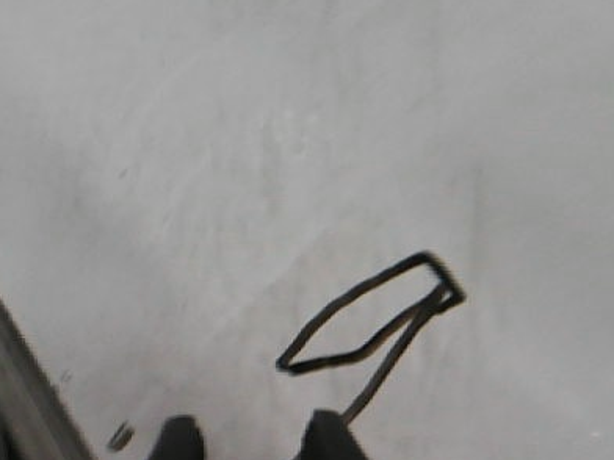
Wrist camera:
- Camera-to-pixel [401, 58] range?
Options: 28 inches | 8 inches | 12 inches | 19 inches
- 8 inches
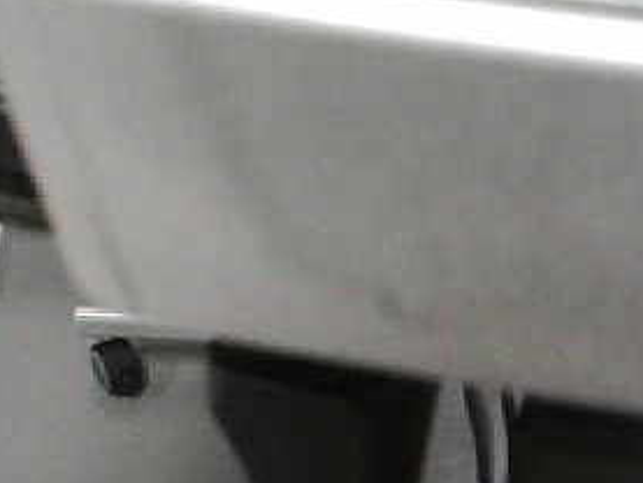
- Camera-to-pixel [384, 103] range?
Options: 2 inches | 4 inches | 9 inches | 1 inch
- 2 inches
